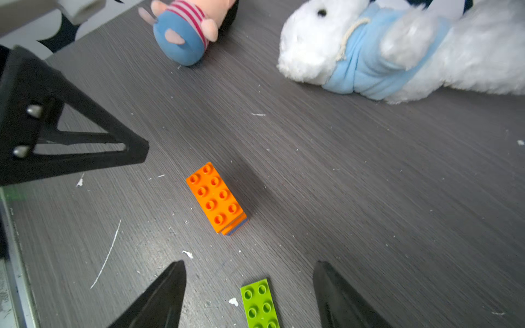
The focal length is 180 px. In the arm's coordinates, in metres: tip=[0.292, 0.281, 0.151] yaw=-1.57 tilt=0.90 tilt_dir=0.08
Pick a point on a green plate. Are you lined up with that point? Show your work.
Green plate: pixel (260, 304)
Where the gripper would land if lowered straight down: (267, 262)
Gap right in the image ≈ -0.007 m
Gap up in the image ≈ -0.037 m
Image right, in the arm's axes = (cos(yaw), sin(yaw)) = (cos(-1.57), sin(-1.57)) = (0.001, -1.000)
Image up, in the arm's axes = (-sin(yaw), cos(yaw)) = (1.000, 0.001)
Move = gap right · image right + gap up · image up = -0.007 · (0.001, -1.000) + (-0.037) · (1.000, 0.001) = (-0.037, 0.007) m
Goal = tip + move = (0.292, 0.281) + (-0.037, 0.007) = (0.255, 0.288) m
Length of the move = √((-0.037)² + 0.007²) = 0.038 m
Lined up (within 0.02 m)? 0.038 ≥ 0.02, so no
